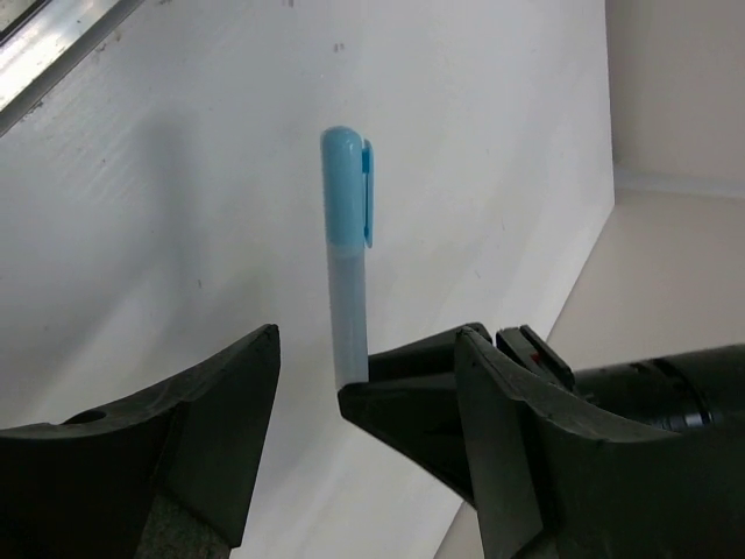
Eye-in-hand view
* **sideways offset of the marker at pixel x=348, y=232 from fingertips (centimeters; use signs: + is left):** 0.7
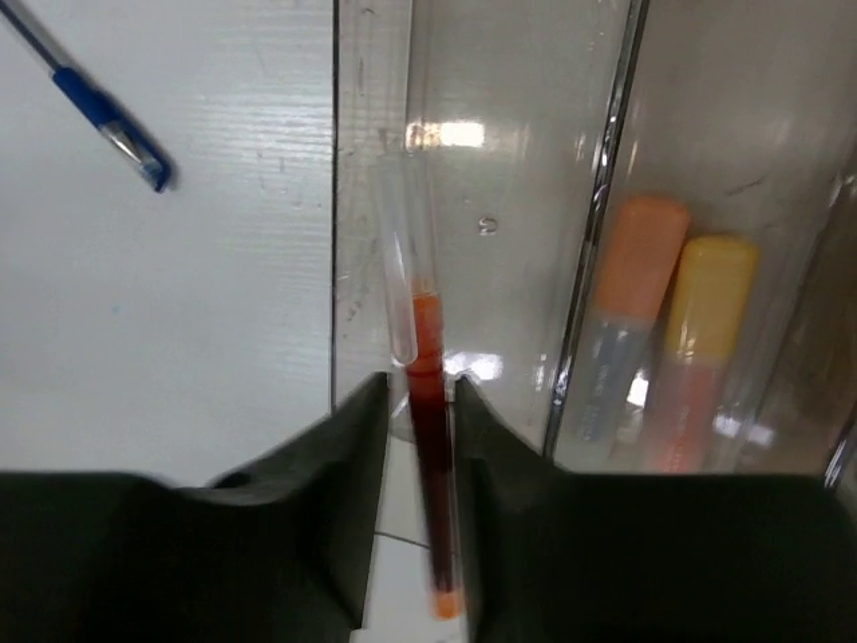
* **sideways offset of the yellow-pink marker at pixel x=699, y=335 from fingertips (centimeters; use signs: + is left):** -9.7
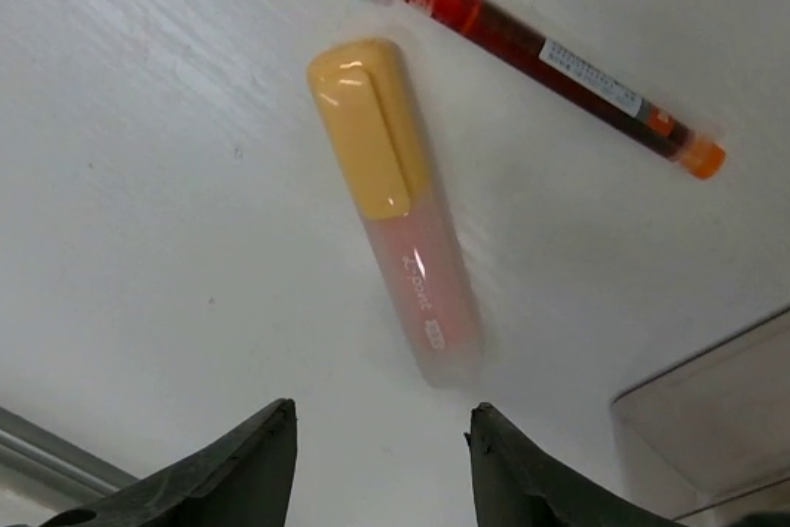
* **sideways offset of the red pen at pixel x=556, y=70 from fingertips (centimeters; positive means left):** -4.3
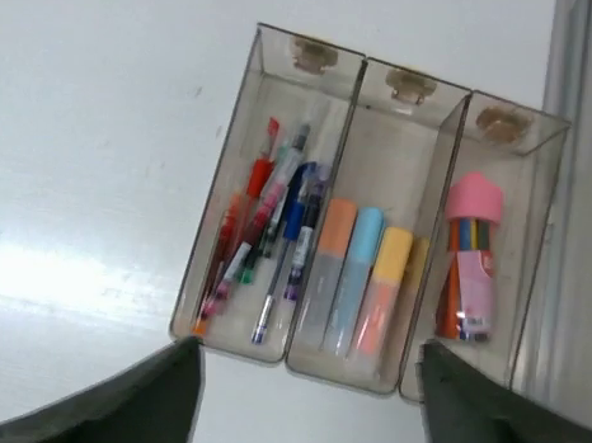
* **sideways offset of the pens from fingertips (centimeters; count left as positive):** 2.6
